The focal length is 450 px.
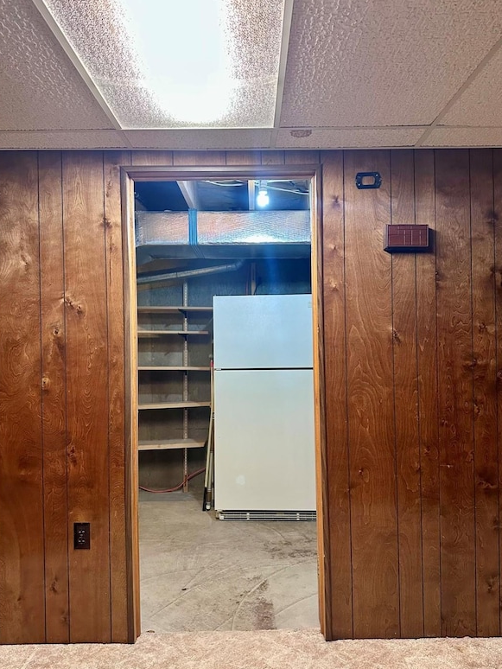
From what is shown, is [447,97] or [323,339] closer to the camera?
[447,97]

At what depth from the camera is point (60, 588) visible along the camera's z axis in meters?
2.00

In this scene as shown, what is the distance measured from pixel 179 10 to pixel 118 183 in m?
1.00

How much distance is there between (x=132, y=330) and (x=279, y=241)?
1.41 meters

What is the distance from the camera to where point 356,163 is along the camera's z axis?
2.04 m

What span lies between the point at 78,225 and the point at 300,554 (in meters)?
2.57

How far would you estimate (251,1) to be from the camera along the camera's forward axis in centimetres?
111

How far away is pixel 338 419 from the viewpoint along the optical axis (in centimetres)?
203

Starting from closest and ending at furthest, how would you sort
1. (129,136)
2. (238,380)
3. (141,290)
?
1. (129,136)
2. (238,380)
3. (141,290)

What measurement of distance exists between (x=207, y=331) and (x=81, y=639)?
9.94 feet

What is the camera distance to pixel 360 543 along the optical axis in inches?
79.2

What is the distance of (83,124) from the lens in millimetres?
1743

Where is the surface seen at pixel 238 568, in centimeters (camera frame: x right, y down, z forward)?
(-8, 154, 296)

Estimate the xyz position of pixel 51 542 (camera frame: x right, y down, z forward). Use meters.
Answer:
(-0.89, 0.93, 2.01)

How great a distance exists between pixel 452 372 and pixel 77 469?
1743 millimetres

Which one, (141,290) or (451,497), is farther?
(141,290)

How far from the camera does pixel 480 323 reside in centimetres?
203

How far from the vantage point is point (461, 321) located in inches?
79.9

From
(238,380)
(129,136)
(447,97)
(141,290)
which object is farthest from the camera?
(141,290)

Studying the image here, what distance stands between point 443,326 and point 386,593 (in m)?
1.22

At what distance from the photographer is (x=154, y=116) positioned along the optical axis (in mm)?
1692

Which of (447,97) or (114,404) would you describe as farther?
(114,404)

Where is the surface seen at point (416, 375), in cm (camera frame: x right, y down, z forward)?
(75, 19, 203)
